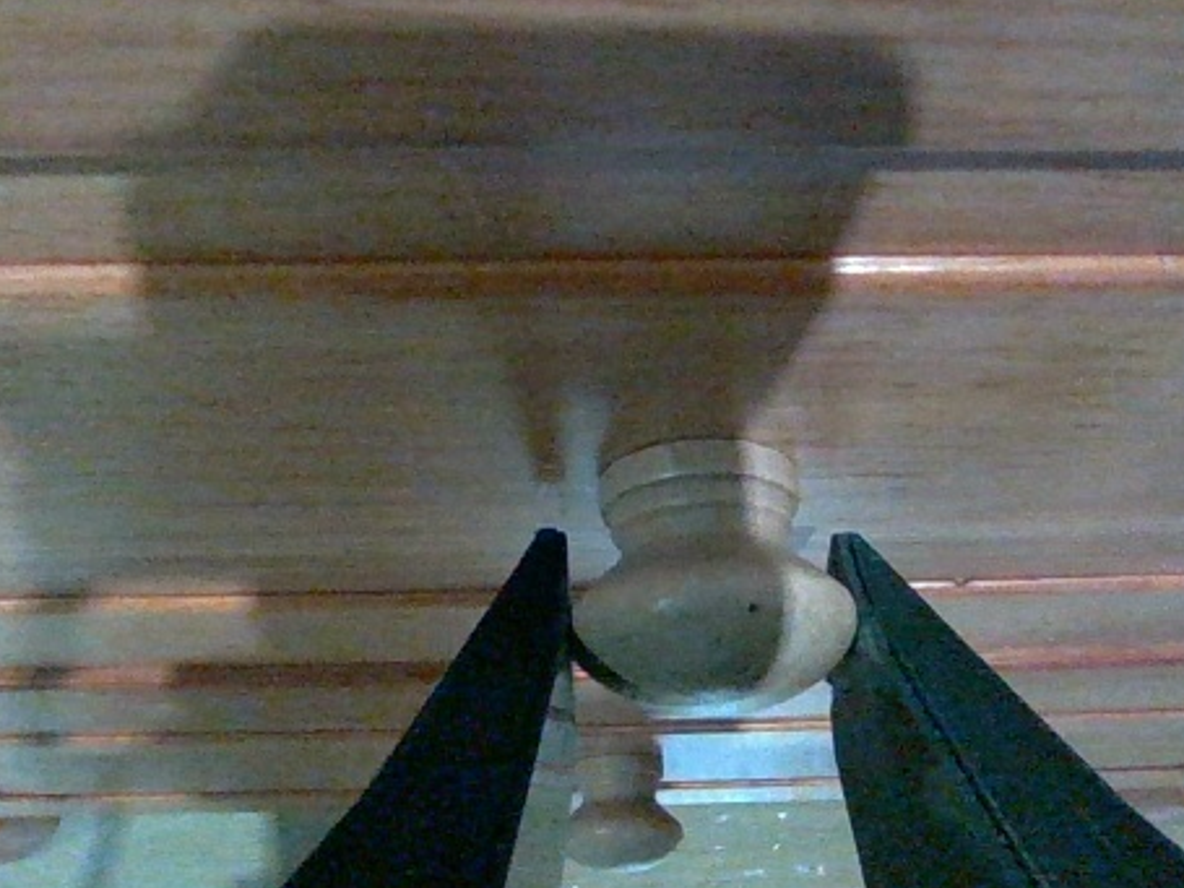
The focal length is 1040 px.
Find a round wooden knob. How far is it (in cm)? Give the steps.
Location: (709, 618)
Edge pixels: (715, 441), (715, 709)
Apparent size = 709 - 441 = 268 px
Real size ≈ 2.2 cm
Distance = focal length · real size / apparent size = 1040 · 2.2 / 268 = 8.5 cm
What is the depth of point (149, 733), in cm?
18.5
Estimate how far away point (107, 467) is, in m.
0.087
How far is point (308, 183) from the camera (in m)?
0.059
